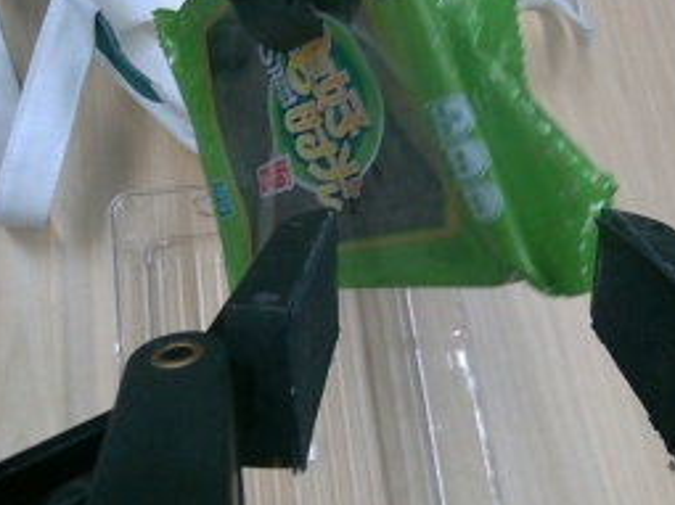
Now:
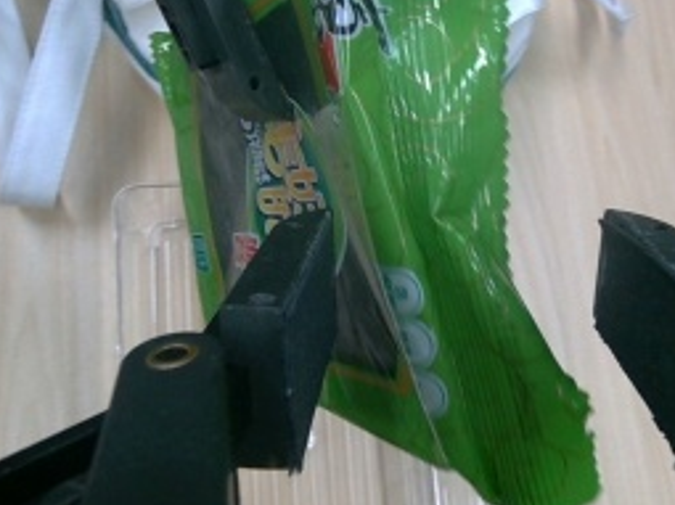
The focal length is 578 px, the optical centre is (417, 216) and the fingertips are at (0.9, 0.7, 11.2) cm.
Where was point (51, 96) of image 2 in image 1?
[43, 112]
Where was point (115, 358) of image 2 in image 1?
[114, 368]
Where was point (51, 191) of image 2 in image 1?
[43, 209]
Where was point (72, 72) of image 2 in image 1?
[65, 90]
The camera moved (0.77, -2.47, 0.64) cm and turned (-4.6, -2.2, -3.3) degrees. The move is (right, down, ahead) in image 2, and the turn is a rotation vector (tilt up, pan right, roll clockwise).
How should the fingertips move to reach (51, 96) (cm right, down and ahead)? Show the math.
In image 1: (43, 112)
Lens distortion: small
Without the rotation = (43, 112) rotated by (4.6, 2.2, 3.3) degrees = (75, 46)
Parallax in y = 46 − 96 = -50 px
Pixels from centre = 46 − 216 = -170 px
Depth = (focal length × move down − pixels from centre × move ahead) / parallax = (578 × (-2.47) − (-170) × 0.64) / (-50) = (-1427.66 − (-108.8)) / (-50) = -1318.86 / (-50) = 26.4 cm
Right of the camera ≈ -16.9 cm
Down from the camera ≈ -5.5 cm
From the fingertips = (right, down, depth) − fingertips = (-16.9, -5.5, 26.4) − (0.9, 0.7, 11.2) = (-17.8, -6.2, 15.2) cm
Between the fingers? no
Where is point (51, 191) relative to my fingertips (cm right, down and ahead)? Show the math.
In image 1: (43, 209)
Lens distortion: small
Without the rotation = (43, 209) rotated by (4.6, 2.2, 3.3) degrees = (74, 143)
Parallax in y = 143 − 191 = -48 px
Pixels from centre = 143 − 216 = -73 px
Depth = (focal length × move down − pixels from centre × move ahead) / parallax = (578 × (-2.47) − (-73) × 0.64) / (-48) = (-1427.66 − (-46.72)) / (-48) = -1380.94 / (-48) = 28.8 cm
Right of the camera ≈ -18.4 cm
Down from the camera ≈ -1.2 cm
From the fingertips = (right, down, depth) − fingertips = (-18.4, -1.2, 28.8) − (0.9, 0.7, 11.2) = (-19.3, -1.9, 17.6) cm
Between the fingers? no
